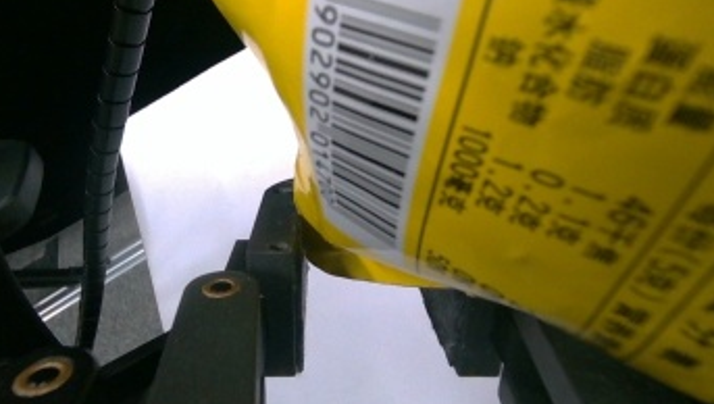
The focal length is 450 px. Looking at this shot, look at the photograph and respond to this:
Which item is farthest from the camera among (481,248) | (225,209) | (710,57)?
(225,209)

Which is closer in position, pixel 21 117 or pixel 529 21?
pixel 529 21

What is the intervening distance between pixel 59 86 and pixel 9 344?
878mm

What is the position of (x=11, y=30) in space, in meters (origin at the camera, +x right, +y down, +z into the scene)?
(-0.690, -0.343, 0.845)

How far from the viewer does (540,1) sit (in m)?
0.051

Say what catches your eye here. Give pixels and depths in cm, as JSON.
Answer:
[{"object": "pouch", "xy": [511, 132], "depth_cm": 5.8}]

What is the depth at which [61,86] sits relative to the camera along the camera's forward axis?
970 millimetres

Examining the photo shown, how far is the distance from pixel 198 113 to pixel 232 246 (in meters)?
0.150

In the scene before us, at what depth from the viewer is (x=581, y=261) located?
63mm

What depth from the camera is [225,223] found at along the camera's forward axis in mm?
280

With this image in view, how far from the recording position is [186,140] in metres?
0.347

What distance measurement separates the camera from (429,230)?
0.241ft

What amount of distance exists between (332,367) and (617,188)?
173mm

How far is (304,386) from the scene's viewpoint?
0.668ft

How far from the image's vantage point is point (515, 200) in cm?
6.2

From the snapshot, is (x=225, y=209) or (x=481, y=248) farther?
(x=225, y=209)

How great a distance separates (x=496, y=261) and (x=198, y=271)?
228 millimetres

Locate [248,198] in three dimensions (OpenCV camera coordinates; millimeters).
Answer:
(-70, -2, 287)
